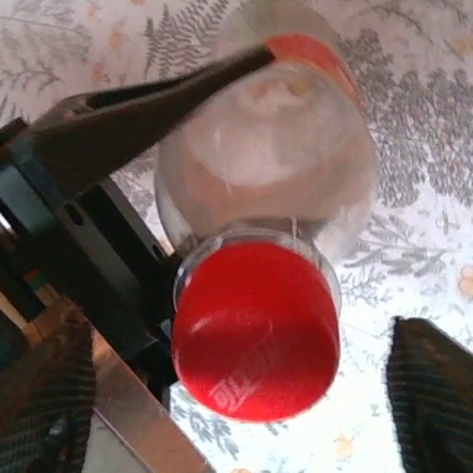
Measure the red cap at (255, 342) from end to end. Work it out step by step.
Physical size ≈ 3.1 cm
Endpoints: (255, 242), (255, 421)
Apparent size = 421 - 242 = 179 px
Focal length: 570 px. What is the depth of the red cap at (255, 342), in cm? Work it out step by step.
Depth = focal length · physical size / apparent size = 570 · 3.1 / 179 = 9.9 cm
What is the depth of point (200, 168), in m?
0.15
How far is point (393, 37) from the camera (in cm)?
33.4
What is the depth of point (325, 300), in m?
0.09
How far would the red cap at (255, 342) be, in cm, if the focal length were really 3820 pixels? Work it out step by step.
Depth = focal length · physical size / apparent size = 3820 · 3.1 / 179 = 66.2 cm
